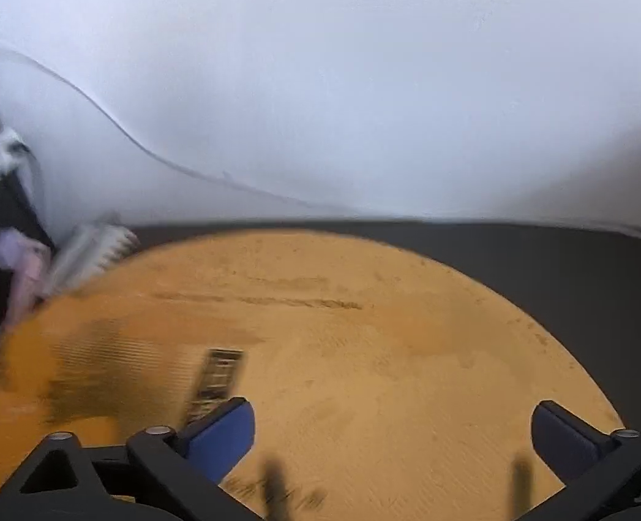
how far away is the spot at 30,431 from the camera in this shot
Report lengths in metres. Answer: 0.179 metres
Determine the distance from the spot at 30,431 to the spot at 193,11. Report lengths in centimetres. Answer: 32.1 centimetres
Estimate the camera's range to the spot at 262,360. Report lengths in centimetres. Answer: 19.7 centimetres
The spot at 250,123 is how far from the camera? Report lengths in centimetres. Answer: 38.6 centimetres
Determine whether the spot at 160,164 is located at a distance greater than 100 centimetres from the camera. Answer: no
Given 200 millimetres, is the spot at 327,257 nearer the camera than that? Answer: no
